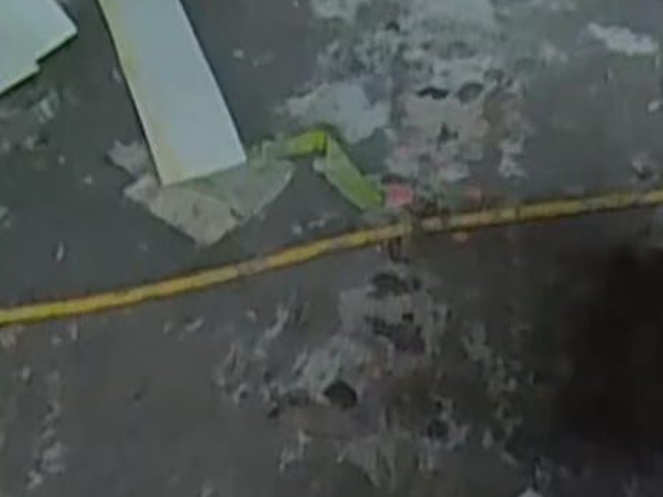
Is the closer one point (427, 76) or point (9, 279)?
point (9, 279)

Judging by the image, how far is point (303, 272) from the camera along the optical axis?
711 millimetres

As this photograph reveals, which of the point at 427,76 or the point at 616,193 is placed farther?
the point at 427,76

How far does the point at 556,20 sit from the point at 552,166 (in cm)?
18.4

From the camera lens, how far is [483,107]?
32.69 inches

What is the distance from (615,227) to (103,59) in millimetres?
429

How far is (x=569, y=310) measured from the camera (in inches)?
27.12

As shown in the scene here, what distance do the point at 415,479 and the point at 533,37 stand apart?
424 millimetres

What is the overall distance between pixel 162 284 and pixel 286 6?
0.33m

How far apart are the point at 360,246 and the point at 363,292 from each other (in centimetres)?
3.7

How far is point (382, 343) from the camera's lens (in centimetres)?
67.3

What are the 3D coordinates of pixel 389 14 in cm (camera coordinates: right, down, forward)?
(4.9, -19.6, 92.6)

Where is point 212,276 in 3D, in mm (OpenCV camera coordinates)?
(-76, 18, 718)

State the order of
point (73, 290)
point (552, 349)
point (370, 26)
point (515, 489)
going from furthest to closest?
1. point (370, 26)
2. point (73, 290)
3. point (552, 349)
4. point (515, 489)

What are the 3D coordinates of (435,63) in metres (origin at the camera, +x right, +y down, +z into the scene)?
(0.082, -0.147, 0.872)

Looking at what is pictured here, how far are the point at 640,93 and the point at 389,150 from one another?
0.668 feet

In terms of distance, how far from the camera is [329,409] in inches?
25.37

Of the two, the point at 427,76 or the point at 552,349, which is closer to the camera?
the point at 552,349

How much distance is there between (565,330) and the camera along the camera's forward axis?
674 mm

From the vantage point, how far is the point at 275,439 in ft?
2.08

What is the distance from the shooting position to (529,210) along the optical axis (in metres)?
0.74

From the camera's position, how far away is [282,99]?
2.747 ft

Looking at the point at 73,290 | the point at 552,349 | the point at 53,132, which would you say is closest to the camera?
the point at 552,349
